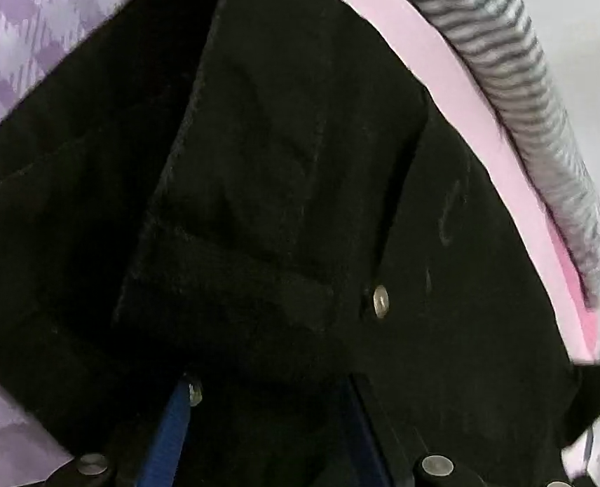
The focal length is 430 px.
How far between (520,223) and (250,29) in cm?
41.6

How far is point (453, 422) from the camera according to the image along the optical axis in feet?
0.673

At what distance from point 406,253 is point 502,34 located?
0.317m

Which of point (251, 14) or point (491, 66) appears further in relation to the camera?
point (491, 66)

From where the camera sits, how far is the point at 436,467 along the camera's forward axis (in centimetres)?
7.4

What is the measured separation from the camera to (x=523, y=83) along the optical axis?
0.396 meters

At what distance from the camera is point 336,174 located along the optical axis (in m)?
0.144

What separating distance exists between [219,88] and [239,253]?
46 millimetres

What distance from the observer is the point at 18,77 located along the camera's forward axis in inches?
4.37

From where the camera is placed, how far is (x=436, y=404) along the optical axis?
196 millimetres

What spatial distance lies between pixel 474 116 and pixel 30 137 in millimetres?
403

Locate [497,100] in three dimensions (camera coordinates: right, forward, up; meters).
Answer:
(0.226, 0.437, 0.163)

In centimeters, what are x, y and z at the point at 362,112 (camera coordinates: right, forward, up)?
(2.4, 15.7, 4.9)

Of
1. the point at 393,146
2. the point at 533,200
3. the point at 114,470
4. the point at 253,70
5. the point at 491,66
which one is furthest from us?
the point at 533,200

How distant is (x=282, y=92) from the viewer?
127mm

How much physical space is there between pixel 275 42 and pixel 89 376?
0.114 m

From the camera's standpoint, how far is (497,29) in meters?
0.352

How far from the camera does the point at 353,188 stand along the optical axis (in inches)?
5.92

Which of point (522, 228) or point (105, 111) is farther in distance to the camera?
point (522, 228)

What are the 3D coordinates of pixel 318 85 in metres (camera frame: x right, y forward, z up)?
(0.007, 0.138, 0.053)

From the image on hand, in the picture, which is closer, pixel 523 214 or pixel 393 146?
pixel 393 146

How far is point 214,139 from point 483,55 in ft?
1.264

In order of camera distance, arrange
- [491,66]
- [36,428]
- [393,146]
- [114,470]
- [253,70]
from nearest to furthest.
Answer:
[114,470], [36,428], [253,70], [393,146], [491,66]
